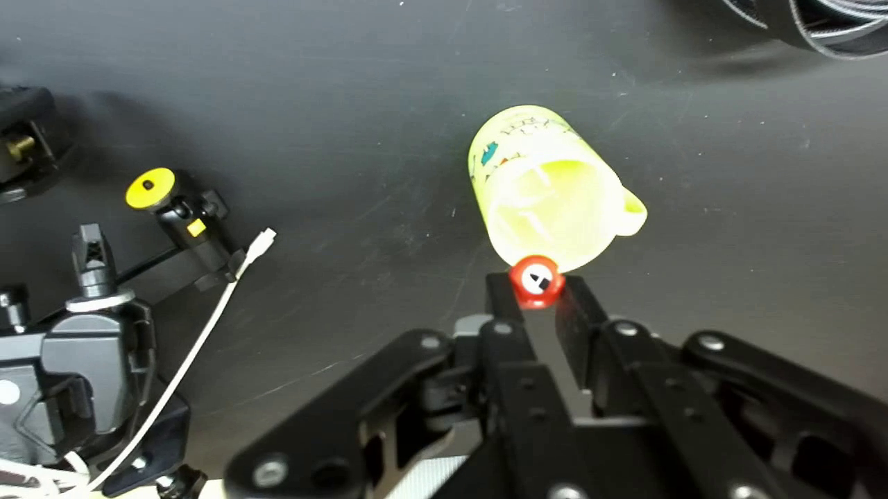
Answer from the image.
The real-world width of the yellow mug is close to 0.082 metres.
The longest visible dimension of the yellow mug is 0.122 metres.
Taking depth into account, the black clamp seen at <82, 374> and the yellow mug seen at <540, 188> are 0.323 metres apart.
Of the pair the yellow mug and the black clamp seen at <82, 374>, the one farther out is the yellow mug.
